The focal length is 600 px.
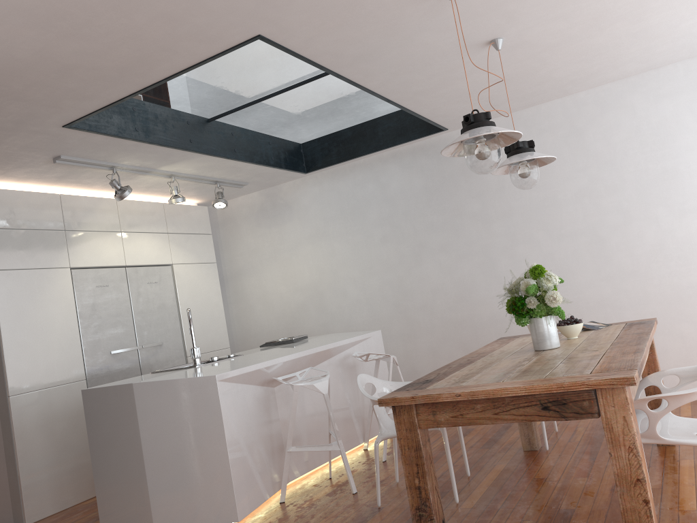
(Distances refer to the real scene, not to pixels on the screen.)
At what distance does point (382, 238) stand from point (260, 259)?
148cm

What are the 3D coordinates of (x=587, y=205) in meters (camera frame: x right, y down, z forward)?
(1.94, -0.45, 4.89)

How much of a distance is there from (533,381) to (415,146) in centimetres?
369

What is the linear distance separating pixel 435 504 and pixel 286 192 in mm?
4370

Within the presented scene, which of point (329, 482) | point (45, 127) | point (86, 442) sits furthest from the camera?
point (86, 442)

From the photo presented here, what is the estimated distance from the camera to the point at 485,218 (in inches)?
209

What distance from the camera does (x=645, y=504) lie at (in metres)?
2.02

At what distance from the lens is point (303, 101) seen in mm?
4875

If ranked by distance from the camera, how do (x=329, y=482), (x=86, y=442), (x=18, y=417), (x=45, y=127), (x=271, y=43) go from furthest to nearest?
(x=86, y=442) → (x=18, y=417) → (x=329, y=482) → (x=45, y=127) → (x=271, y=43)

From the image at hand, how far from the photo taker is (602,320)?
4.85 meters

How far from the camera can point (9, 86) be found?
9.96 feet

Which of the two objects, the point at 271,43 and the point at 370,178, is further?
the point at 370,178

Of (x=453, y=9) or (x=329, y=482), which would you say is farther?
(x=329, y=482)

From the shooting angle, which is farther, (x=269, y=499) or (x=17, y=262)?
(x=17, y=262)

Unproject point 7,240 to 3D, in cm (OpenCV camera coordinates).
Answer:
(-254, -16, 450)

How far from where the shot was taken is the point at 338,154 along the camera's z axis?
19.2 ft

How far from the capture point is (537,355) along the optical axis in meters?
2.92

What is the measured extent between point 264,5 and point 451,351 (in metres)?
3.65

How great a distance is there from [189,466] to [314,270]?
118 inches

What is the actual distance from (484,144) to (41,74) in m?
2.18

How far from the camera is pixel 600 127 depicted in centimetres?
483

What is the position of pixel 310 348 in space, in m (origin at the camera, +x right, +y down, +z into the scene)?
(-0.28, 0.62, 4.34)

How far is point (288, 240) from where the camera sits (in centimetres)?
631
